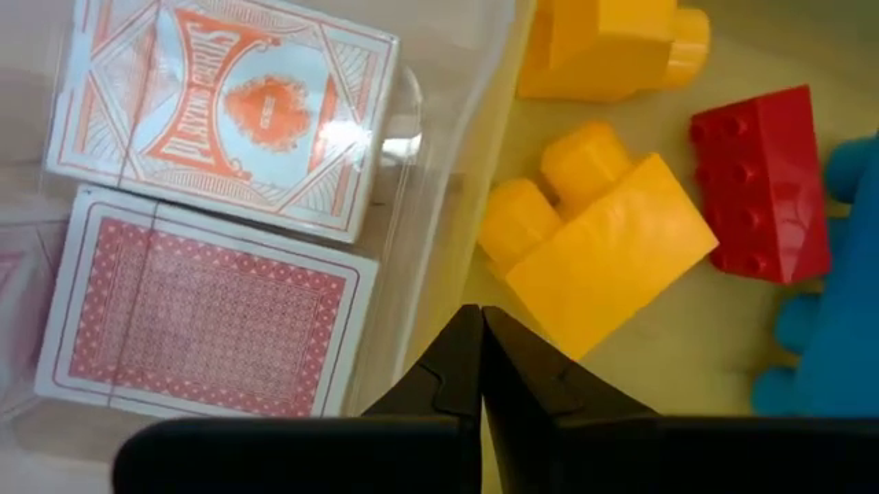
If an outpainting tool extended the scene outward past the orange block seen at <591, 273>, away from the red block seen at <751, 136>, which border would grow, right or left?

left

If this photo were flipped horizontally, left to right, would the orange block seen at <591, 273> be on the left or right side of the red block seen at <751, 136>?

right

